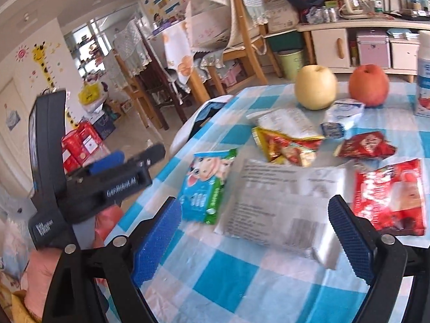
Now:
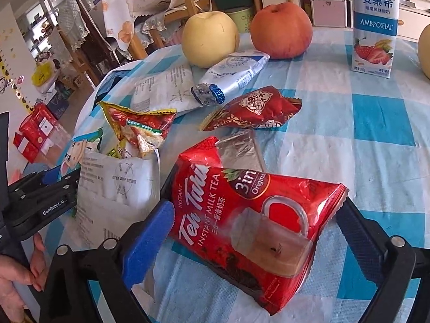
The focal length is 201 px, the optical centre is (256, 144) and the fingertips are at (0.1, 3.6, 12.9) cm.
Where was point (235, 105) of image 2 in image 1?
[357, 142]
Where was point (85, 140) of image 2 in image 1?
[218, 157]
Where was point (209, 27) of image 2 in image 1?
[322, 79]
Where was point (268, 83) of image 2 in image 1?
[367, 125]
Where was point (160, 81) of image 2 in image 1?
[282, 117]
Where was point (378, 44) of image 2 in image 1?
out of view
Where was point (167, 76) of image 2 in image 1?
[284, 113]
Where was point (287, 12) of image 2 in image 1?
[376, 73]
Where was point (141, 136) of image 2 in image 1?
[303, 154]
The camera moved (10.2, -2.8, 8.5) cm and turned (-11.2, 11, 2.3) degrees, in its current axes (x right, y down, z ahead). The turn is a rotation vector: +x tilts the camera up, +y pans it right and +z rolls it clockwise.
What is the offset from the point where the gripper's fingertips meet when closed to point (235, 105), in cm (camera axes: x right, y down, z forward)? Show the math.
In image 1: (357, 142)
Lens distortion: too large to triangulate
Depth ≈ 15.9 cm
Right of the camera = (x - centre x) × depth / focal length = (235 - 256) × 15.9 / 201 = -1.7 cm
Down from the camera = (y - centre y) × depth / focal length = (105 - 144) × 15.9 / 201 = -3.1 cm
From the fingertips = (right, down, depth) - fingertips = (-1.7, -3.1, 15.9) - (0.1, 3.6, 12.9) = (-1.8, -6.7, 3.0) cm
Between the fingers? no
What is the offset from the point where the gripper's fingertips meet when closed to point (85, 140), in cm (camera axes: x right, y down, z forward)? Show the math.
In image 1: (218, 157)
Lens distortion: too large to triangulate
Depth ≈ 18.4 cm
Right of the camera ≈ -21.6 cm
Down from the camera ≈ -0.4 cm
From the fingertips = (right, down, depth) - fingertips = (-21.6, -0.4, 18.4) - (0.1, 3.6, 12.9) = (-21.7, -4.0, 5.5) cm
Between the fingers? no
